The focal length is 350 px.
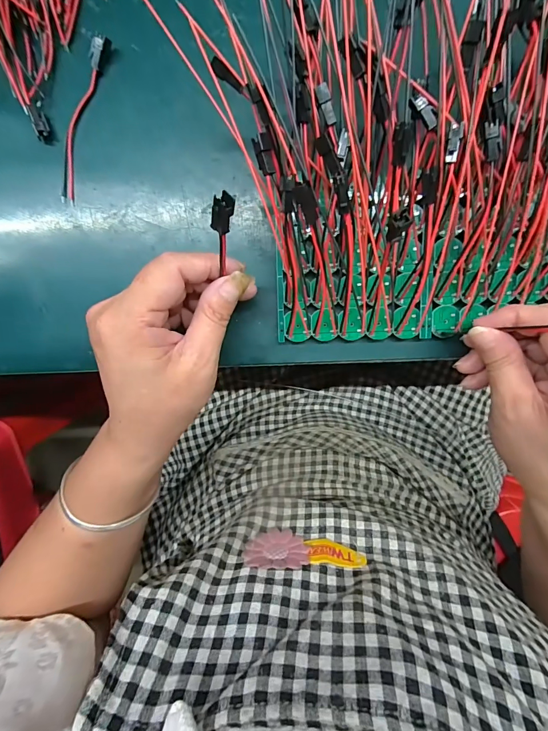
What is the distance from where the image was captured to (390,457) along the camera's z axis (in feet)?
1.084

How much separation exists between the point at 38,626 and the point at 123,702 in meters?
0.129

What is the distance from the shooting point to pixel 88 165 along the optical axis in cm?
23.4

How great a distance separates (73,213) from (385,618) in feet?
0.994

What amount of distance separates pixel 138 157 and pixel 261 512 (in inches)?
10.08

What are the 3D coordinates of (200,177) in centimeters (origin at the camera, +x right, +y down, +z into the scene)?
(-5.0, -12.7, 23.4)

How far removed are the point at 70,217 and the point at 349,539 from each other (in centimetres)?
28.4

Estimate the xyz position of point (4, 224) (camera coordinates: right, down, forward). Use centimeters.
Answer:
(-18.0, -9.4, 23.2)

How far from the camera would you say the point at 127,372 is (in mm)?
174

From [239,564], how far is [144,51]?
328 millimetres

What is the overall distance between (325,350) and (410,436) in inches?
7.36

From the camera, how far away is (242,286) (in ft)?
0.639

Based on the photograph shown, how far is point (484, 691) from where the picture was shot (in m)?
0.145

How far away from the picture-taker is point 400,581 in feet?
0.638

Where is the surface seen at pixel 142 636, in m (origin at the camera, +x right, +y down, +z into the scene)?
(-0.061, 0.126, 0.160)

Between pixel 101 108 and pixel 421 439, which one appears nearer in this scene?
pixel 101 108

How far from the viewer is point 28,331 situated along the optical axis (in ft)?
0.806

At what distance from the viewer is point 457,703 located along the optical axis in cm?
13.4

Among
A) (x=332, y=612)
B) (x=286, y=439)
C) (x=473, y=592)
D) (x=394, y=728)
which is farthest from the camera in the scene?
(x=286, y=439)

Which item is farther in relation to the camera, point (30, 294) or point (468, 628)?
point (30, 294)

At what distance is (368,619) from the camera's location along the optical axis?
0.534 ft

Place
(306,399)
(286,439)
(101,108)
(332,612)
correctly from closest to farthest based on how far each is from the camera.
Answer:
1. (332,612)
2. (101,108)
3. (286,439)
4. (306,399)
